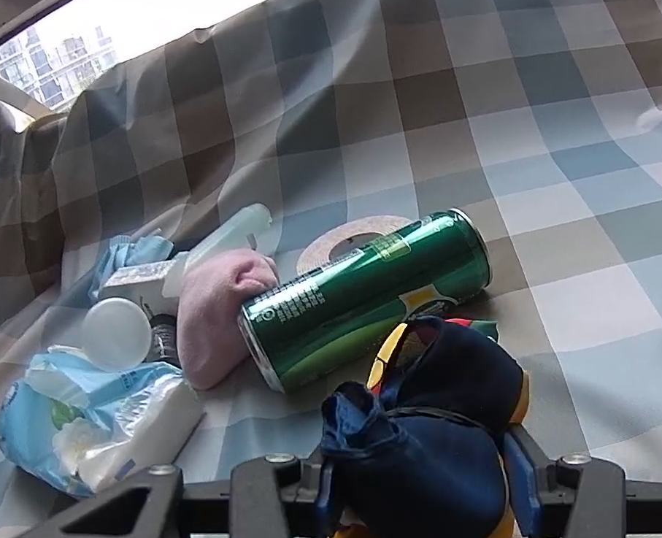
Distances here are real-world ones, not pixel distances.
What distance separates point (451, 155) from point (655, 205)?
0.20 metres

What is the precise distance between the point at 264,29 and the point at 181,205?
0.682 feet

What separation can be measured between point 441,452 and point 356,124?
438mm

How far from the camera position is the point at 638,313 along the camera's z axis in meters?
0.26

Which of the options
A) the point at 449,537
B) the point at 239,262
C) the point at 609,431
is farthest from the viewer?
the point at 239,262

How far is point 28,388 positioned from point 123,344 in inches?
3.09

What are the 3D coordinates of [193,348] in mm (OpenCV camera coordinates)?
(-84, 47, 322)

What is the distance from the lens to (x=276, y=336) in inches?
11.00

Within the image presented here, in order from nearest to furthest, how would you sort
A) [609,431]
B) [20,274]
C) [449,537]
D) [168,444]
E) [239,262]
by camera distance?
[449,537]
[609,431]
[168,444]
[239,262]
[20,274]

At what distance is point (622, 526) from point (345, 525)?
68 mm

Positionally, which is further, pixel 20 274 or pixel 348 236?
pixel 20 274

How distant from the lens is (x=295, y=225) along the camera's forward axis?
0.49 m

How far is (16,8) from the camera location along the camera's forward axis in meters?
0.70

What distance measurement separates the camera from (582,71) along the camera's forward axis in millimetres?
478

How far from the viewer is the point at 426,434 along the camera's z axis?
123mm

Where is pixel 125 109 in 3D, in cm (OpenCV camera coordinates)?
(-24.4, -18.4, 58.7)

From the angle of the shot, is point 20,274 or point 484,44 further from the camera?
point 20,274

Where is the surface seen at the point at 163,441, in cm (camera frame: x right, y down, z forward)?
(-9.6, 9.2, 28.3)

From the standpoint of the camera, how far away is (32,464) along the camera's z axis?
0.26 metres

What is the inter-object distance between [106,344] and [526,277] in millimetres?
258

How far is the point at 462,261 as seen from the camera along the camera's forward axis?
0.29 m

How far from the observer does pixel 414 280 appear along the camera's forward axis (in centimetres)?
29.1

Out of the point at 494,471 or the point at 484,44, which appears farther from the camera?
the point at 484,44
